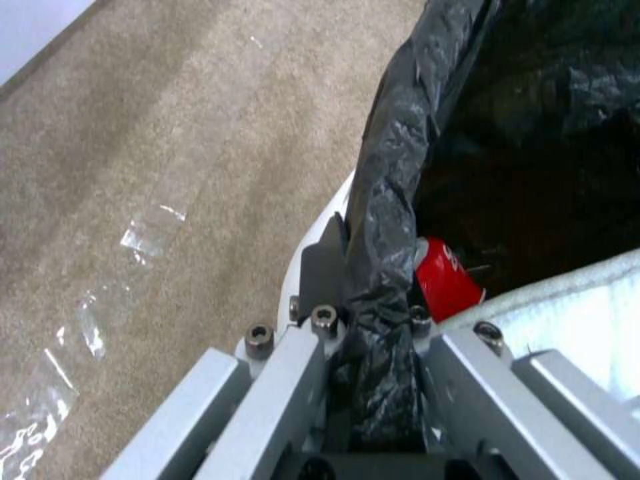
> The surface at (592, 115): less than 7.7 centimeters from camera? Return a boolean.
false
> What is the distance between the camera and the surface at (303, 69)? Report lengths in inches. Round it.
22 inches
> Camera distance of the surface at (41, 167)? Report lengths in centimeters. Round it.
39 centimeters
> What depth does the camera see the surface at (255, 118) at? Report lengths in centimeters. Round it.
51 centimeters
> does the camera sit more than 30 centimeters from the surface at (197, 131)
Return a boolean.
true
